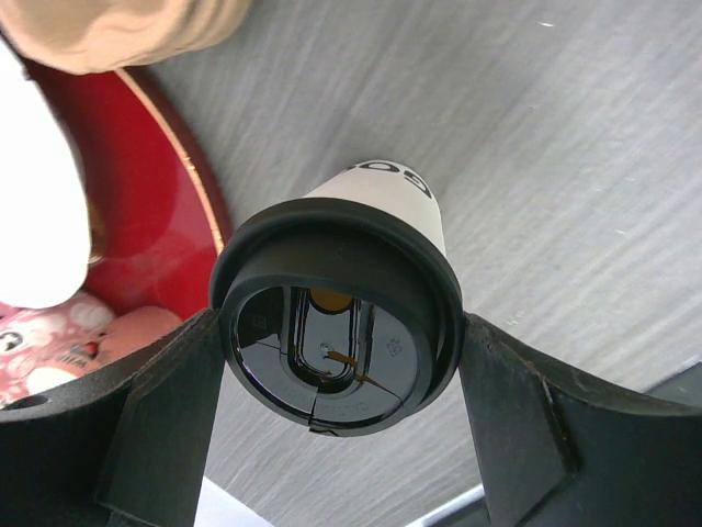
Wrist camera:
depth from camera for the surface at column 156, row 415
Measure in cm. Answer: 8.6 cm.
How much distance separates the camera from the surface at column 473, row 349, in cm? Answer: 12.2 cm.
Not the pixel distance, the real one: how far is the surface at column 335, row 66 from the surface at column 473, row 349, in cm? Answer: 16.1 cm.
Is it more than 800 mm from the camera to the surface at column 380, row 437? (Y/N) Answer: N.
